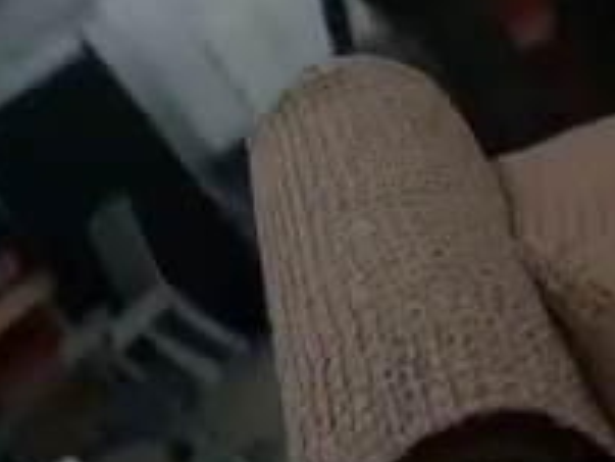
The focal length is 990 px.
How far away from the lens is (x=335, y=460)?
106mm

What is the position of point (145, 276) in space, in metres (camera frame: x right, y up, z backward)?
(-0.553, -0.171, -3.639)

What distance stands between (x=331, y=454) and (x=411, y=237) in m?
0.035

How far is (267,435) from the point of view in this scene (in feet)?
12.955

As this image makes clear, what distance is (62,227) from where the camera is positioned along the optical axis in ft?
15.145

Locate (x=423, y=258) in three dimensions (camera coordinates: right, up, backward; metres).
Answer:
(0.015, -0.004, -0.126)

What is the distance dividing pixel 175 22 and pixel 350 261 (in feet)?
17.172

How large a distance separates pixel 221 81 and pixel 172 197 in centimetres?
73.7

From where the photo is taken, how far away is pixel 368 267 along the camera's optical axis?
127 millimetres

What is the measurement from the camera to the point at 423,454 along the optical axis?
9.9 centimetres

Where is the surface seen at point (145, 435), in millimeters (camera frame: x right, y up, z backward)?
(-574, -749, -3686)

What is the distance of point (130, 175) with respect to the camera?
4807 mm

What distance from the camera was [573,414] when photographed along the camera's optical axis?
102 mm

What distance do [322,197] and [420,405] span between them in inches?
1.94

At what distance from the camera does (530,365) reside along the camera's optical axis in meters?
0.107

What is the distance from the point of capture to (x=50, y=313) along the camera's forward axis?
4242mm
